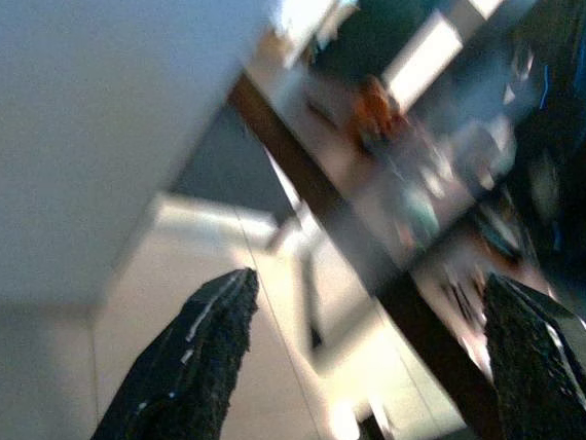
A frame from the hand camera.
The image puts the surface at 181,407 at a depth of 7 centimetres.
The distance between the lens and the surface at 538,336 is 8 centimetres.
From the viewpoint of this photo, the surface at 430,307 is 55 centimetres away.
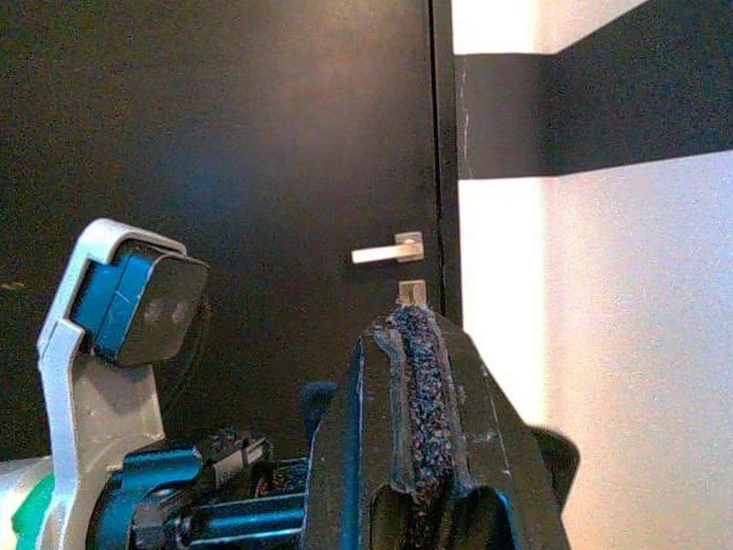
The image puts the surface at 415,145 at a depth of 88 centimetres.
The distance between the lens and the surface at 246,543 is 12 centimetres.
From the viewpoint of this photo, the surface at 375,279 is 89 centimetres away.
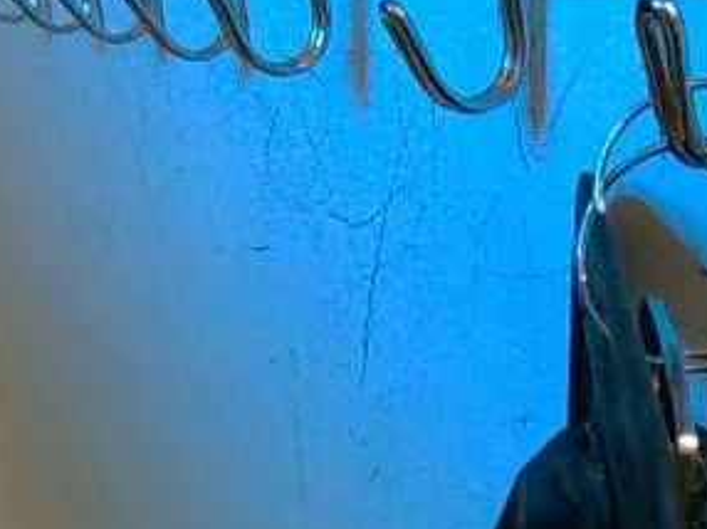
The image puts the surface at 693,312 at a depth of 11 centimetres.
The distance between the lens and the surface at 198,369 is 28 centimetres.
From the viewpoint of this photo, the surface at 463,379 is 17 centimetres away.
